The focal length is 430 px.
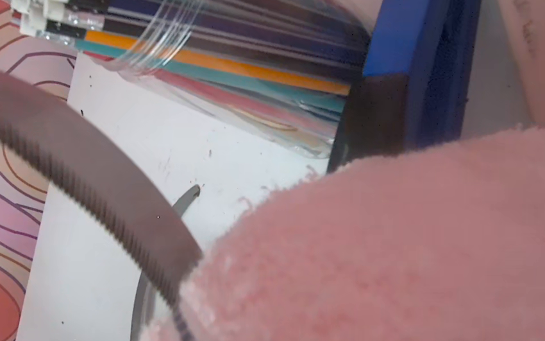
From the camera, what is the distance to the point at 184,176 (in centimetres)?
36.8

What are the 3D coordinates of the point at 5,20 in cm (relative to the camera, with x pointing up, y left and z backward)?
(20.3, 38.8, -56.9)

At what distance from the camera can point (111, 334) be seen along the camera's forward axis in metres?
0.391

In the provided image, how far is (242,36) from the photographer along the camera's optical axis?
18.1 cm

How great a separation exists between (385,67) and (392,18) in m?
0.024

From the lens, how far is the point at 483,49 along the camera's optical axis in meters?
0.234

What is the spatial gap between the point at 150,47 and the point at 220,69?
3.6 cm

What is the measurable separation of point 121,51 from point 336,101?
116 millimetres

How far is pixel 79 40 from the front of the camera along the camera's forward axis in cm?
15.1

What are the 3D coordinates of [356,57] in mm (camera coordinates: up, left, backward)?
(53, -40, -231)

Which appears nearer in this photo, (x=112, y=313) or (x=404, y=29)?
(x=404, y=29)

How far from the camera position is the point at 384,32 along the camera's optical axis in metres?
0.215

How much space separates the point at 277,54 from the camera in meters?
0.198

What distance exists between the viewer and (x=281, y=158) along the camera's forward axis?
304 millimetres

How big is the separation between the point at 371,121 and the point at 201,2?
0.088m

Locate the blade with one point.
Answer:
(28, 127)
